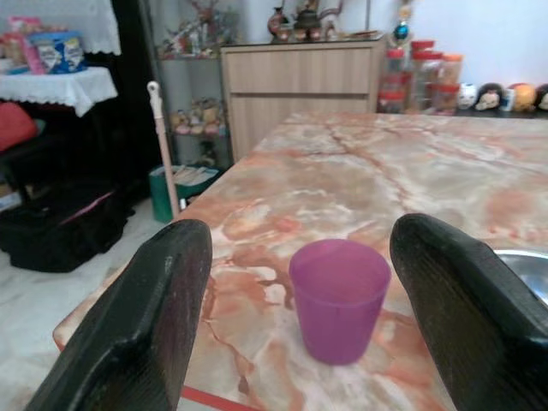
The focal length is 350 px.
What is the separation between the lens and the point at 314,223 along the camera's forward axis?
1.533ft

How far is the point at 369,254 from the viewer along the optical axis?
27.2 cm

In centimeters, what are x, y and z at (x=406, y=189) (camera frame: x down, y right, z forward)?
(-2.6, 20.7, 54.3)

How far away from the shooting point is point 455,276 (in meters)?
0.070

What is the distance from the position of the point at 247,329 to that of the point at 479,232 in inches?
12.33

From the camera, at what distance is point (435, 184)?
556 millimetres

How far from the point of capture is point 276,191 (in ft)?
1.838

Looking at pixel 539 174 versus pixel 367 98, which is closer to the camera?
pixel 539 174

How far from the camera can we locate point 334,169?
63.1 cm

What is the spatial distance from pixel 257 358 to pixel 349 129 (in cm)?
66.7

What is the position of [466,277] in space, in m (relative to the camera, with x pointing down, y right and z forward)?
(0.014, 0.037, 0.067)

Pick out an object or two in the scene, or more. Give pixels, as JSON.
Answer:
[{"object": "purple cup", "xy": [338, 299]}]

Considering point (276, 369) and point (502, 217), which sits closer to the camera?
point (276, 369)

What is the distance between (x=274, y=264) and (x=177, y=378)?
0.325m

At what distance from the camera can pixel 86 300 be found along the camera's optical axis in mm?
357

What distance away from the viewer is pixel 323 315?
23.8 centimetres

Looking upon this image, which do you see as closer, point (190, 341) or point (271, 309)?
point (190, 341)

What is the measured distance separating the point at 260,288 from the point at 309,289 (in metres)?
0.109
